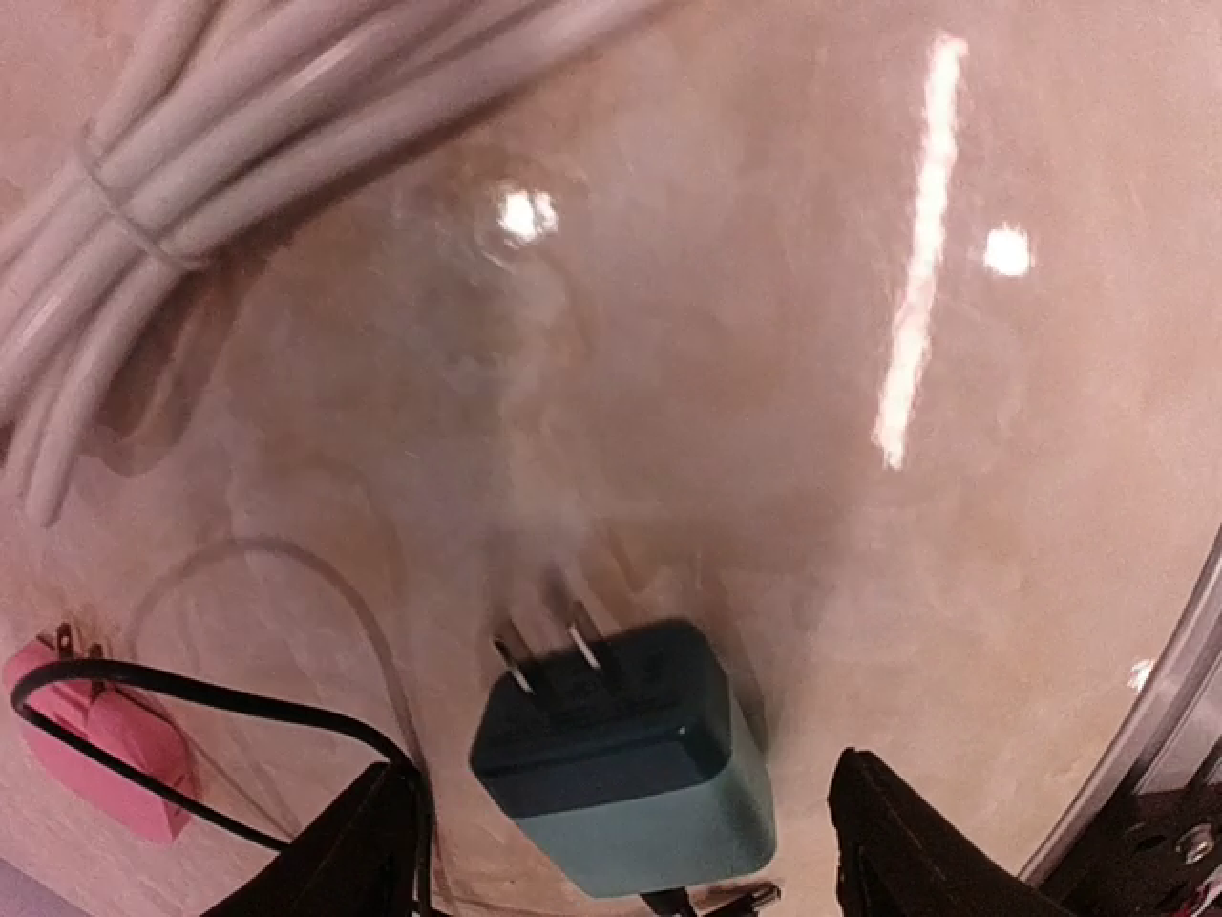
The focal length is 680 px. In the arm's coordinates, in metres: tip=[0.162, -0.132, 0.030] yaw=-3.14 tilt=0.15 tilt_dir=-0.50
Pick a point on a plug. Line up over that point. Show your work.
Plug: at (617, 753)
Where the gripper would land: (621, 794)
Offset right in the image ~ -0.001 m
Offset up in the image ~ 0.009 m
Image right, in the arm's axes = (cos(yaw), sin(yaw)) = (cos(-3.14), sin(-3.14)) = (-1.000, -0.002)
Image up, in the arm's axes = (-sin(yaw), cos(yaw)) = (0.002, -1.000)
Move = offset right * image right + offset up * image up = -0.001 * (-1.000, -0.002) + 0.009 * (0.002, -1.000) = (0.001, -0.009) m
Target = tip + move = (0.162, -0.132) + (0.001, -0.009) = (0.163, -0.141) m
Distance to move = sqrt(0.001**2 + (-0.009)**2) = 0.009 m
Lined up to begin with (within 0.02 m)? 0.009 < 0.02, so yes
